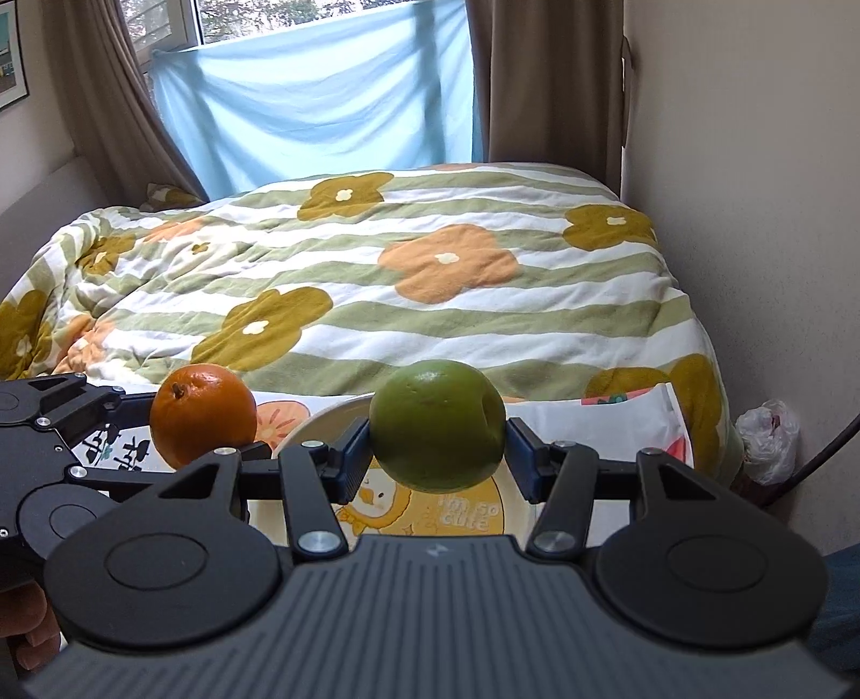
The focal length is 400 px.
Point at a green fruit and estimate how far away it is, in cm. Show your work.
Location: (437, 418)
Edges: (370, 426), (504, 426)
Apparent size = 504 - 370 = 134 px
True size ≈ 4.4 cm
Depth = focal length * true size / apparent size = 400 * 4.4 / 134 = 13.1 cm
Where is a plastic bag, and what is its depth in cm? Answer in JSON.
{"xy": [768, 430], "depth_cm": 52.6}
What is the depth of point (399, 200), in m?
1.03
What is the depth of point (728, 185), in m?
0.65
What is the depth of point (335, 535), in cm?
6.0
